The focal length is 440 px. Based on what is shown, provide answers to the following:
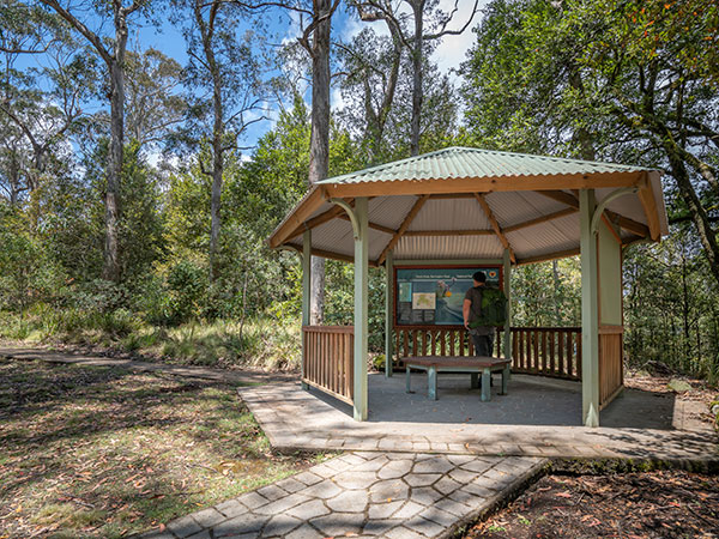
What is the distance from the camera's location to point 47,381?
6.98 m

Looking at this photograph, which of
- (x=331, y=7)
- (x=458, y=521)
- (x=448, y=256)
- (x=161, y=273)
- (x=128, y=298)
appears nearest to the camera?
(x=458, y=521)

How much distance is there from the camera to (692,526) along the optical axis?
263cm

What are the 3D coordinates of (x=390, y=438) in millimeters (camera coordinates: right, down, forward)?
(269, 1495, 3913)

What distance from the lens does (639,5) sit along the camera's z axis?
552cm

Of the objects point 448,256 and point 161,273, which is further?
point 161,273

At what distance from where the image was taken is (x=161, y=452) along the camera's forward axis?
385 cm

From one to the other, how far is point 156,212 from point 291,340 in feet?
46.9

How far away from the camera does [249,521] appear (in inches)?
98.4

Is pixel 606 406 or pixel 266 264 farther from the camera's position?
pixel 266 264

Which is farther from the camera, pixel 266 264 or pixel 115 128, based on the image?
pixel 115 128

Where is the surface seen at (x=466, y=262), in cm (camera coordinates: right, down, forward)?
(194, -12, 800)

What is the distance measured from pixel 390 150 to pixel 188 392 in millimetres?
16514

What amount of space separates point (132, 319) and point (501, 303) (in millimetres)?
10474

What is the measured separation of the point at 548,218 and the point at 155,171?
2944cm

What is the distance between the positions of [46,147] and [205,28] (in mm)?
14590

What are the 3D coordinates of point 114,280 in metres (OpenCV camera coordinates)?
(-7.90, 0.36, 14.36)

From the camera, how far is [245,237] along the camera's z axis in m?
11.1

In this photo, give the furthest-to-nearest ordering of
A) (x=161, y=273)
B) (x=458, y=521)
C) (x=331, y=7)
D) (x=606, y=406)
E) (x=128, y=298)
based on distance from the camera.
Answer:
(x=161, y=273), (x=128, y=298), (x=331, y=7), (x=606, y=406), (x=458, y=521)

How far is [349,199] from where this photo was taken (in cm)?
484

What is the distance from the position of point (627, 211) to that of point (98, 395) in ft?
24.2

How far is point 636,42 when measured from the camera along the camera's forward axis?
19.8ft

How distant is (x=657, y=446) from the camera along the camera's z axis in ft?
12.2
